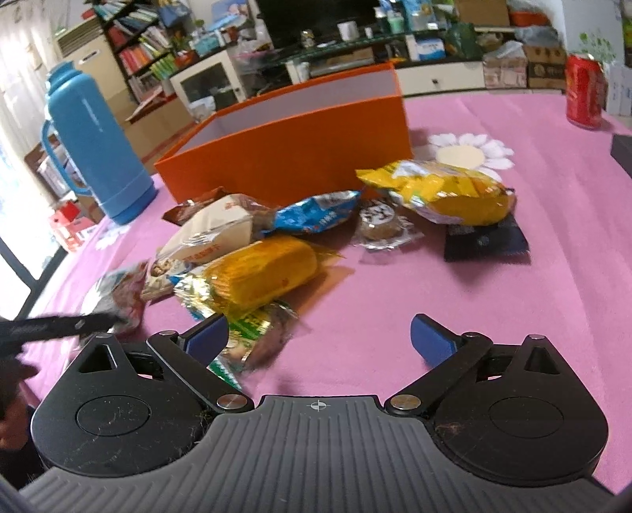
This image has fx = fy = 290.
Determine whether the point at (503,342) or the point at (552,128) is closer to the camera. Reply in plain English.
The point at (503,342) is the nearer one.
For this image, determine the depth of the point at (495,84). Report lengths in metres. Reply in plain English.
Close to 1.123 m.
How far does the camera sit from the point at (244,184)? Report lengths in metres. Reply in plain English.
0.307 m.
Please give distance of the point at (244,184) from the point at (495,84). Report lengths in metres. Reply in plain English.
They're about 1.474 m apart.
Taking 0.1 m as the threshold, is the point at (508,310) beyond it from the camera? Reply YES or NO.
YES.
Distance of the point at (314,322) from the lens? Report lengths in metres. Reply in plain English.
Roughly 0.208 m.
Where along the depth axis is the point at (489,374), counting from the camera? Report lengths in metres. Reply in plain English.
Looks like 0.079 m.
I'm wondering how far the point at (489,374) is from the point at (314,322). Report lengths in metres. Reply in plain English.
My estimate is 0.143 m.
